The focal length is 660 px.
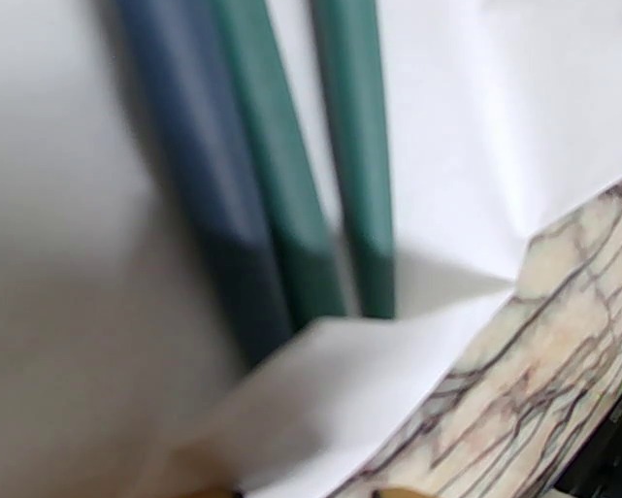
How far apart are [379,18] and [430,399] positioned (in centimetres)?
9.0

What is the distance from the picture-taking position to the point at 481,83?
0.337 ft

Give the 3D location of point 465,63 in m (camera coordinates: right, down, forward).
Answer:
(0.025, -0.029, 0.098)

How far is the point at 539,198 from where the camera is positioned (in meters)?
0.127

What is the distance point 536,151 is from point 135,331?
0.268ft

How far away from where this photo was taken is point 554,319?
19.3 cm

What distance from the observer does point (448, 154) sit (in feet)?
0.344

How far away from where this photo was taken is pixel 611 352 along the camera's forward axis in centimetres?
29.3

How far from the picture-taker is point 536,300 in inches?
6.81

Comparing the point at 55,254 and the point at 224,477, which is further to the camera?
the point at 224,477

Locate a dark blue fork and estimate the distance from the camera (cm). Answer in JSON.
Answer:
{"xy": [151, 5], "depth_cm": 5.4}

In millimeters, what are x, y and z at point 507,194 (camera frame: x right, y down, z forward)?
(39, -10, 123)

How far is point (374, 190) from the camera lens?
0.088 meters

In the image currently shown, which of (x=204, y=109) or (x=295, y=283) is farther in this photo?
(x=295, y=283)

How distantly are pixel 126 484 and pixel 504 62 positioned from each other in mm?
87

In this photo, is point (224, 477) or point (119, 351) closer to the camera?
point (119, 351)

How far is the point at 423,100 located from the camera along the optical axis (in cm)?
9.5
